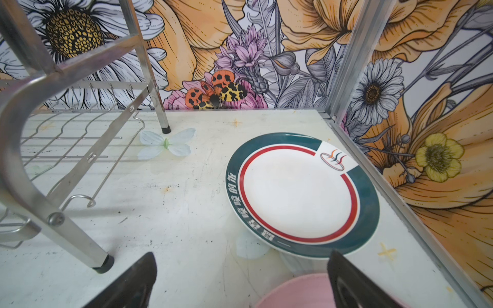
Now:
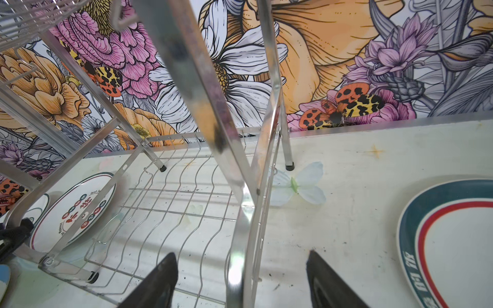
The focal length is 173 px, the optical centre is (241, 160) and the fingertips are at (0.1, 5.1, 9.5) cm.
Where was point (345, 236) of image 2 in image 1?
[198, 174]
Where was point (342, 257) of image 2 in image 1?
[191, 188]
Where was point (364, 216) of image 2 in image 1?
[216, 161]
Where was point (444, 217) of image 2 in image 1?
[263, 154]
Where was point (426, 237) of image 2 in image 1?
[248, 166]
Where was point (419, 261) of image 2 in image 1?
[238, 180]
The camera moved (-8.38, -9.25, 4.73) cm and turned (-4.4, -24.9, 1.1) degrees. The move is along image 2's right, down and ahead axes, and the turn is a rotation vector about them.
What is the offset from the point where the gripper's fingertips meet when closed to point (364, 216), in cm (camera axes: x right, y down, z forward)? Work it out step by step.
In image 1: (216, 161)
Lens distortion: small
Corrected for the turn = (216, 161) rotated by (4.4, 24.9, -1.1) degrees = (293, 147)
Disparity in x = 293 − 364 = -71 px
Pixels from centre = 293 − 241 = 52 px
Depth = (focal length × move right − pixels from centre × move ahead) ÷ disparity = (173 × (-8.38) − 52 × 4.73) ÷ (-71) = (-1449.74 − 245.96) ÷ (-71) = -1695.7 ÷ (-71) = 23.9 cm
Right of the camera ≈ 17.0 cm
Down from the camera ≈ 7.2 cm
Offset = (right, down, depth) − fingertips = (17.0, 7.2, 23.9) − (0.1, 5.1, 9.5) = (16.9, 2.1, 14.4) cm
Between the fingers? no
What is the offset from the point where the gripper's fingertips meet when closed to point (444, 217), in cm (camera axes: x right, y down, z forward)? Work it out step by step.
In image 1: (263, 154)
Lens distortion: small
Corrected for the turn = (263, 154) rotated by (4.4, 24.9, -1.1) degrees = (350, 137)
Disparity in x = 350 − 444 = -94 px
Pixels from centre = 350 − 241 = 109 px
Depth = (focal length × move right − pixels from centre × move ahead) ÷ disparity = (173 × (-8.38) − 109 × 4.73) ÷ (-94) = (-1449.74 − 515.57) ÷ (-94) = -1965.31 ÷ (-94) = 20.9 cm
Right of the camera ≈ 24.6 cm
Down from the camera ≈ 6.3 cm
Offset = (right, down, depth) − fingertips = (24.6, 6.3, 20.9) − (0.1, 5.1, 9.5) = (24.5, 1.2, 11.4) cm
Between the fingers? no
